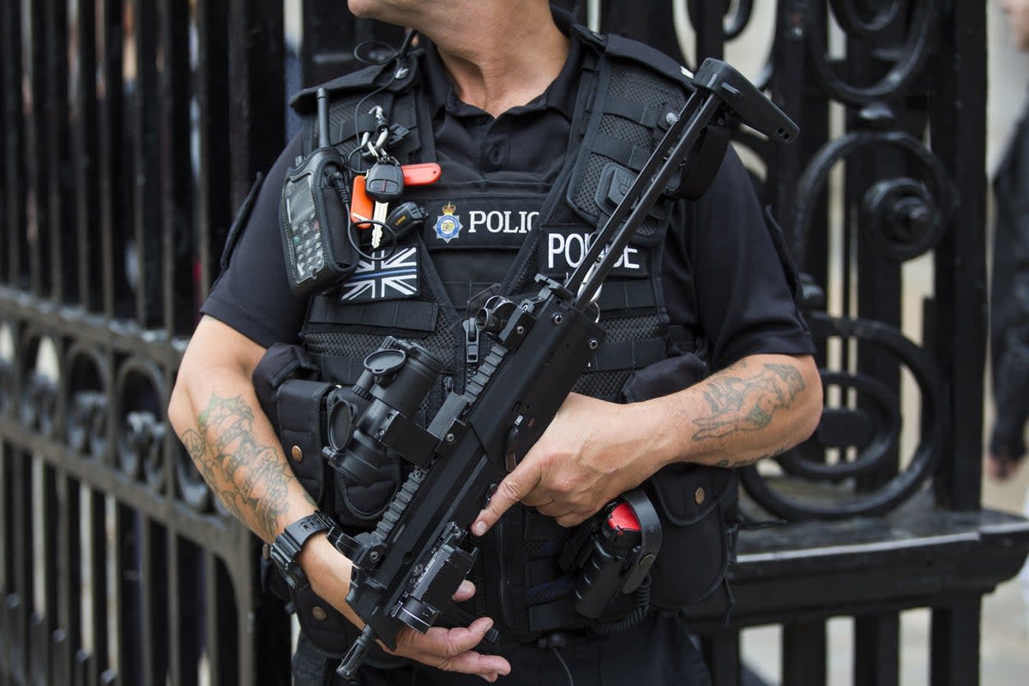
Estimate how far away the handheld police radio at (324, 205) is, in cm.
359.4
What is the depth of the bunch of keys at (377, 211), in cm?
359.9
